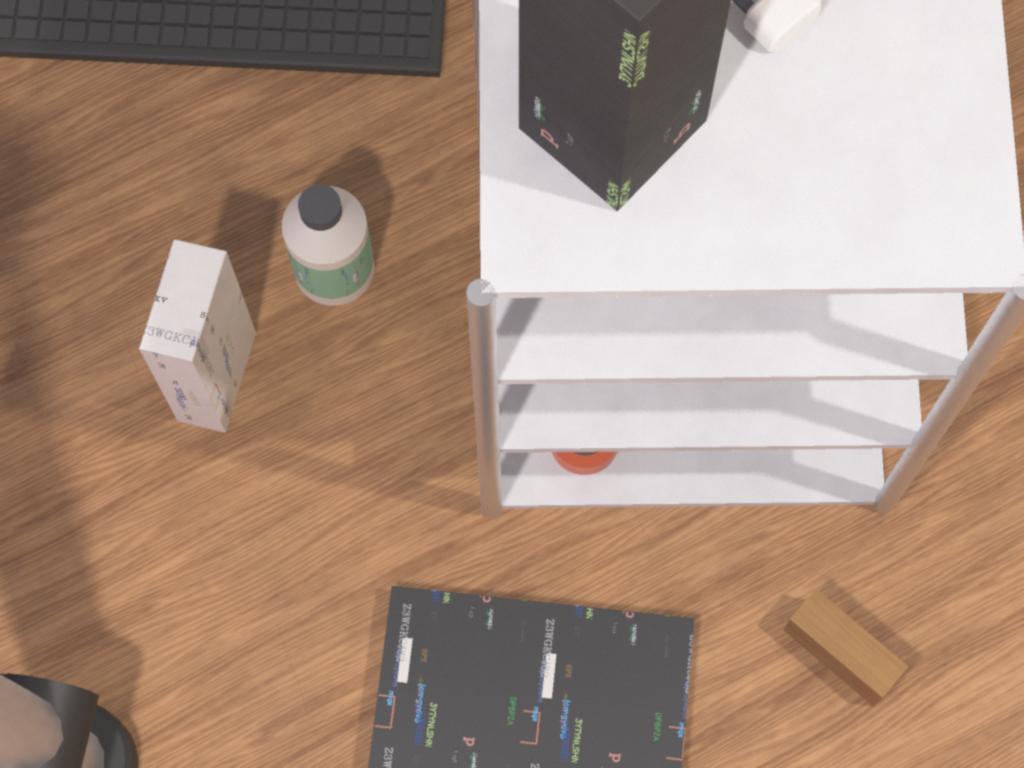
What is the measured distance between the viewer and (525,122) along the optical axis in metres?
1.107

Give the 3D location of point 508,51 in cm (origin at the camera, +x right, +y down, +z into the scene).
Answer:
(-0.2, -18.0, 113.7)

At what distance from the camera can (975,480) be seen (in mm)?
1532

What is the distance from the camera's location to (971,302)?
1.574 meters

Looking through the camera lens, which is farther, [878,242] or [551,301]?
[551,301]

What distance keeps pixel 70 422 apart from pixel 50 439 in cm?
1.9

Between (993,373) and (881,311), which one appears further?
(993,373)

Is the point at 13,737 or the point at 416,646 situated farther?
the point at 416,646

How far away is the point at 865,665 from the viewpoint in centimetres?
145.1

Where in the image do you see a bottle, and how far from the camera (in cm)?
[328,244], 148.3 cm

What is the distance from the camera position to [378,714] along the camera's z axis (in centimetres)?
146.2

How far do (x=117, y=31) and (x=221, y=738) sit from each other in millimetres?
551

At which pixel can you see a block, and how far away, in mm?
(845, 647), 1455 mm

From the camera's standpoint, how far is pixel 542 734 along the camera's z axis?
1.457 m

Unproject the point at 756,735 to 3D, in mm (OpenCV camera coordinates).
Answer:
(172, 247, 1476)

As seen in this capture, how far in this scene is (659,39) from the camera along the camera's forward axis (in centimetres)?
94.6

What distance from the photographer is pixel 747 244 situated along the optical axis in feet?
3.617

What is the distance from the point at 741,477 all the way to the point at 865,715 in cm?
19.0

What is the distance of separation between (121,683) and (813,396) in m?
0.527
